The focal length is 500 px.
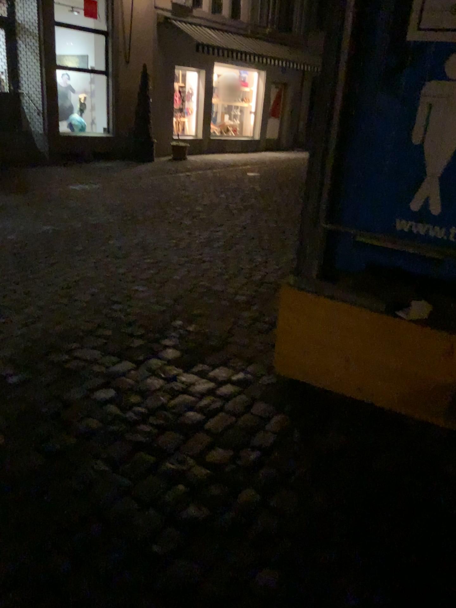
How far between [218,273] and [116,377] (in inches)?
73.8

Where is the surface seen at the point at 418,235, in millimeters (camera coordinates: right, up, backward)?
(846, 276, -2229)

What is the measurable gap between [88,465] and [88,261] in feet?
9.61

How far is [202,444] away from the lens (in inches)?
85.6

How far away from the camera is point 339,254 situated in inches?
97.0

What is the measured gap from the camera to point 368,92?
225 cm

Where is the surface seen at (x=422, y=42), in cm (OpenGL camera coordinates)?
(78, 102, -201)

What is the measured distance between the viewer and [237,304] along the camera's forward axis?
3721 mm

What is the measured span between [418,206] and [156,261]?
9.65ft

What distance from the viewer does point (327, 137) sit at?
2275mm

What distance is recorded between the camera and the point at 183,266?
4.61m

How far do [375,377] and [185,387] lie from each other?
96 cm

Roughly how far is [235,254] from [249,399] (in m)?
2.61

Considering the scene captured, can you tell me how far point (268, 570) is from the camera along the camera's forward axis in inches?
61.9

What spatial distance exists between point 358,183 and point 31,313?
2456 mm

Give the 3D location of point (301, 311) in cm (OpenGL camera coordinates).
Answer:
(37, -7, -248)

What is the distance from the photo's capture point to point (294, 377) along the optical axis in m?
2.62

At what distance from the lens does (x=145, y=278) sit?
4.28 metres
